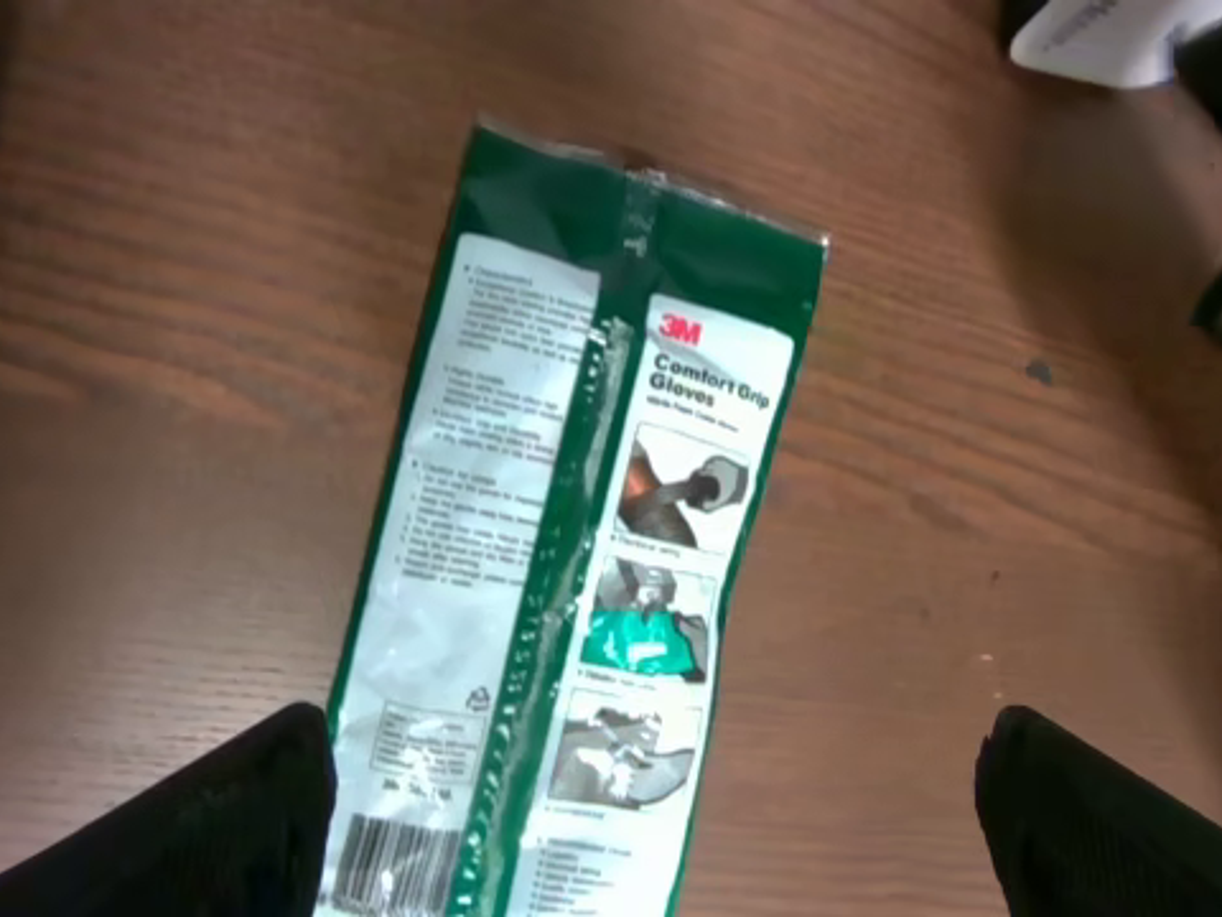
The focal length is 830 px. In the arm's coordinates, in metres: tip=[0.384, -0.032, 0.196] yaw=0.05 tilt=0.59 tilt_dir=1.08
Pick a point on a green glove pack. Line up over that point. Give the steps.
Green glove pack: at (571, 513)
Going straight down, the gripper lands at: (460, 580)
Error right in the picture ≈ 0.036 m
Error up in the picture ≈ 0.023 m
Picture right, in the arm's axes = (cos(yaw), sin(yaw)) = (cos(0.05), sin(0.05)) = (0.999, 0.050)
Picture up, in the arm's axes = (-sin(yaw), cos(yaw)) = (-0.050, 0.999)
Move = error right · picture right + error up · picture up = 0.036 · (0.999, 0.050) + 0.023 · (-0.050, 0.999) = (0.035, 0.025) m
Target = tip + move = (0.384, -0.032) + (0.035, 0.025) = (0.419, -0.007) m
Length of the move = √(0.035² + 0.025²) = 0.043 m
Already lined up (within 0.02 m)? 0.043 ≥ 0.02, so no
